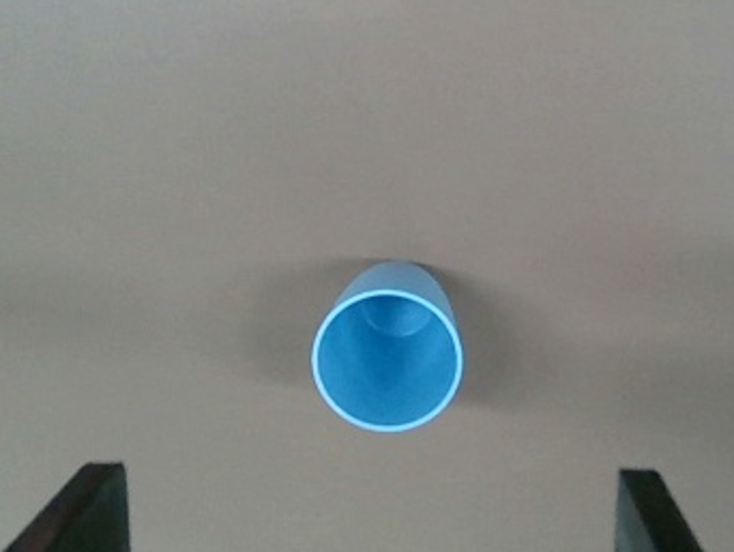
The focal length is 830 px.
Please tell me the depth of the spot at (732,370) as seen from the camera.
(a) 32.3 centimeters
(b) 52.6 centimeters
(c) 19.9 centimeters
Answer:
b
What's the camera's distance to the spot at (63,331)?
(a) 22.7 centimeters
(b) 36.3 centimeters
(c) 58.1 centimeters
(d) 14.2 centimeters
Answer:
c
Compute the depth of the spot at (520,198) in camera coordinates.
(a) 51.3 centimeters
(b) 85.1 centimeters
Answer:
a
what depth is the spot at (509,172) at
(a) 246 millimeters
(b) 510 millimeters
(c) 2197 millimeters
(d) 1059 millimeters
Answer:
b
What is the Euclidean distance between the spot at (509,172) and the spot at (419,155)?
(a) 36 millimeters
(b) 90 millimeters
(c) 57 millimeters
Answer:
c
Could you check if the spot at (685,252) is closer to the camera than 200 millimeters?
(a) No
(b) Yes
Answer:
a
